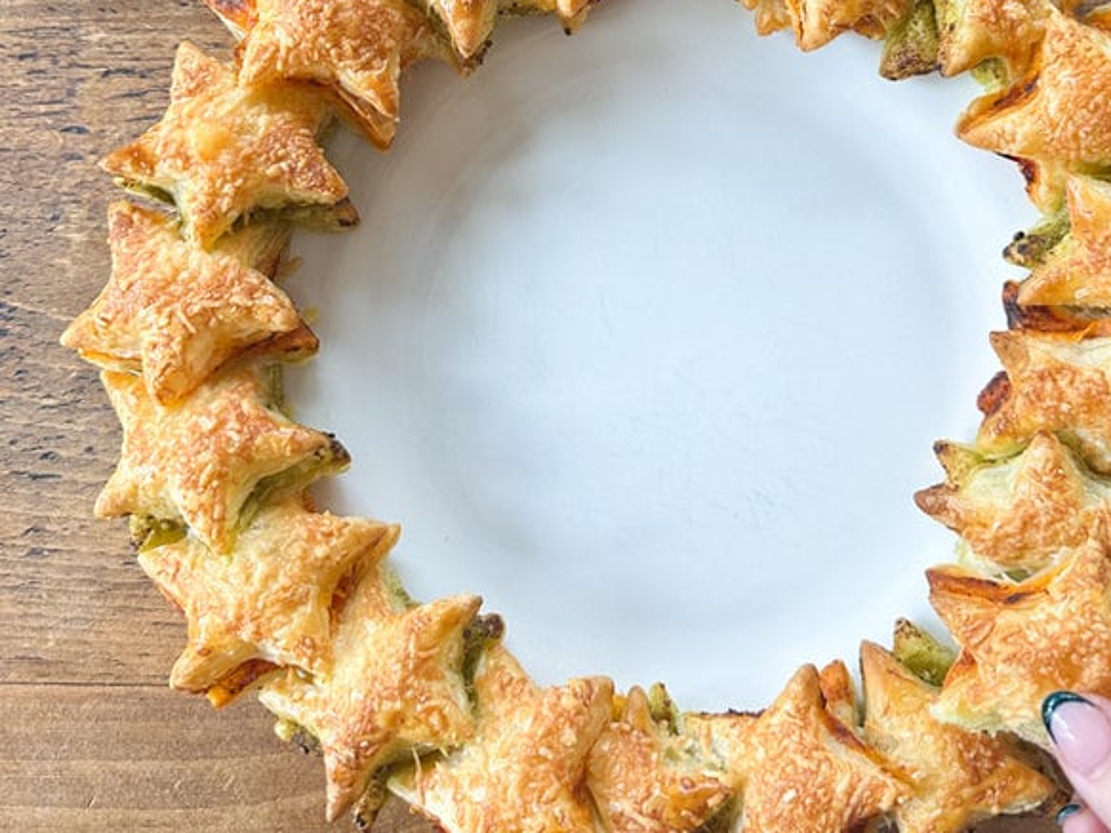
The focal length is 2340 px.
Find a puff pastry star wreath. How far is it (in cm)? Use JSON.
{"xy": [999, 490], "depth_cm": 59.5}
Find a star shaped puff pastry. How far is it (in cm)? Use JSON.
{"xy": [1056, 643], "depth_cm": 57.1}
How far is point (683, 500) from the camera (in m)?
0.641
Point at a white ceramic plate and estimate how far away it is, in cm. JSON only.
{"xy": [660, 336], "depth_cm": 64.3}
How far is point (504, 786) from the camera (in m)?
0.583
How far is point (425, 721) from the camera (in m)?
0.583
